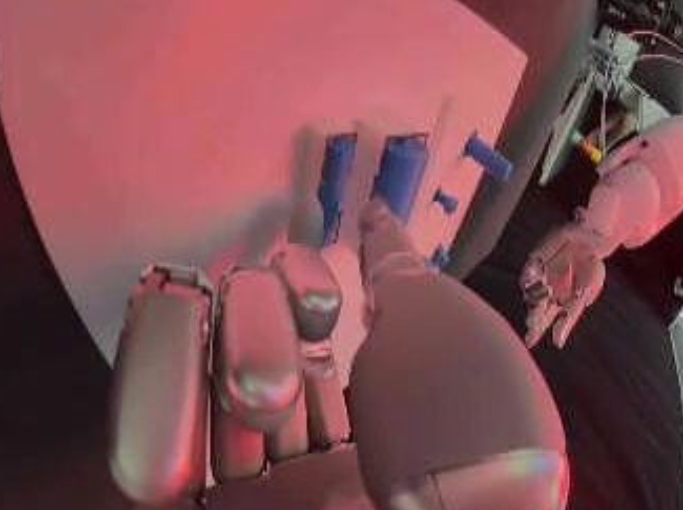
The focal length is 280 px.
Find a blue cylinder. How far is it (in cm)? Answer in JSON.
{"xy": [404, 160], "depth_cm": 13.9}
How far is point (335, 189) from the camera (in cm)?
13.8
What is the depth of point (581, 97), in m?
1.16
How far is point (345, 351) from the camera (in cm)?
30.0
